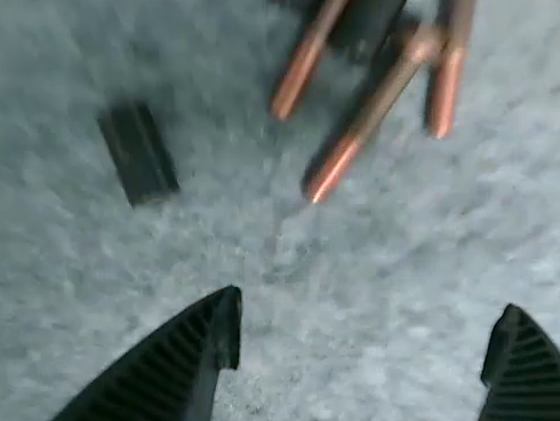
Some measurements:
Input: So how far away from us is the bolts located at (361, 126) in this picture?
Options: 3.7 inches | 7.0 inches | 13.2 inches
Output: 7.0 inches
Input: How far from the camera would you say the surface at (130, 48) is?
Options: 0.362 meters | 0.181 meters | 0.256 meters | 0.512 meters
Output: 0.181 meters
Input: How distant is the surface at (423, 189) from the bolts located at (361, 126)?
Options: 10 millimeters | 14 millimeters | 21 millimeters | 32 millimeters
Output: 32 millimeters
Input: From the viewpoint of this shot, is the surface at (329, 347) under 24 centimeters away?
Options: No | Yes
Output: Yes
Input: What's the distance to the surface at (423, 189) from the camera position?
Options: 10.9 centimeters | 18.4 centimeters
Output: 18.4 centimeters
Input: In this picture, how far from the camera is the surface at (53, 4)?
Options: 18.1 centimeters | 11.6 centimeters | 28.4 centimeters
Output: 18.1 centimeters
